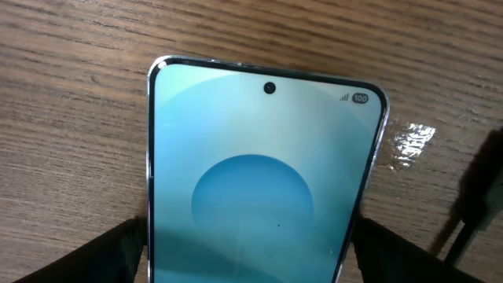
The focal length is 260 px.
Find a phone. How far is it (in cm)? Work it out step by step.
Pixel: (264, 134)
Edges: (147, 169), (370, 169)
Apparent span = 370 - 147 = 223 px
True span ≈ 7.1 cm
Distance = focal length × true span / apparent span = 260 × 7.1 / 223 = 8.3 cm
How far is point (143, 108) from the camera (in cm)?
8.2
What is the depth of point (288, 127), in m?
0.07
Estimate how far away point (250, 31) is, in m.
0.07
